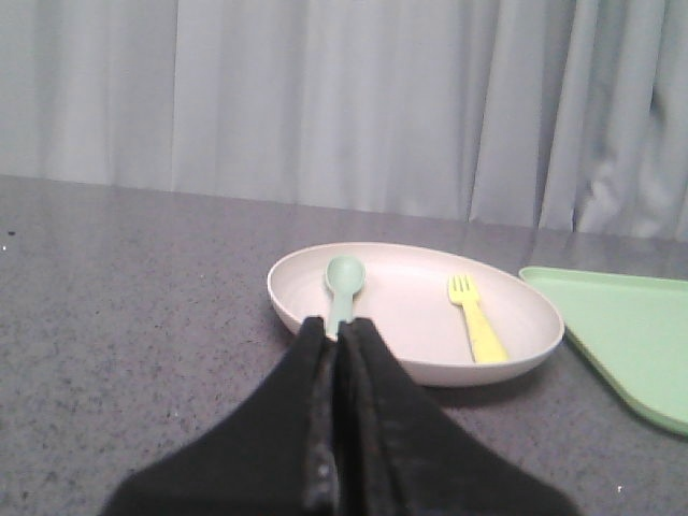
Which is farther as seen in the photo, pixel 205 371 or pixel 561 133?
pixel 561 133

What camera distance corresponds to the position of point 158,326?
37.5 cm

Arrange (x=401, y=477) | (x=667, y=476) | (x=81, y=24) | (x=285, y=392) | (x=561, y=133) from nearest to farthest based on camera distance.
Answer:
(x=401, y=477) → (x=285, y=392) → (x=667, y=476) → (x=81, y=24) → (x=561, y=133)

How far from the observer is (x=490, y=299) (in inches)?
17.92

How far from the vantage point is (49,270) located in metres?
0.452

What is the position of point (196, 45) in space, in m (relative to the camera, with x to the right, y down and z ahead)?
(-0.198, -0.251, 0.707)

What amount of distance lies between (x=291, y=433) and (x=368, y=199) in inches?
28.10

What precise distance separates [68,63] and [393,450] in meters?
0.789

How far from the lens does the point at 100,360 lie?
1.073ft

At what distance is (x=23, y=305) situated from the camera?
0.385 metres

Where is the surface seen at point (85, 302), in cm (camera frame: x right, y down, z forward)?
(-19.6, 5.2, 40.1)

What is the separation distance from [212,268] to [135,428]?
23.6 centimetres

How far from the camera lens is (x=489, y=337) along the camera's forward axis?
0.380 m

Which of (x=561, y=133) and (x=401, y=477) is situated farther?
(x=561, y=133)

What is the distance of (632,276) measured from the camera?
0.557 meters

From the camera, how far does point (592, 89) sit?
75.6 centimetres

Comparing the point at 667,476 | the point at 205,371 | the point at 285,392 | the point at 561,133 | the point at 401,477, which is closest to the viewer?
the point at 401,477

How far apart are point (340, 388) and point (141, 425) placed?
0.667 feet

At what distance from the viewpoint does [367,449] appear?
0.075m

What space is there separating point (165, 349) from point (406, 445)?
0.307 m

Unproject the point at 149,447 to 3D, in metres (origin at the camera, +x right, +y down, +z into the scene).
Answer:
(-0.095, 0.104, 0.258)

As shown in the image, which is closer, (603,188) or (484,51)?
(484,51)

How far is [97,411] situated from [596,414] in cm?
28.9
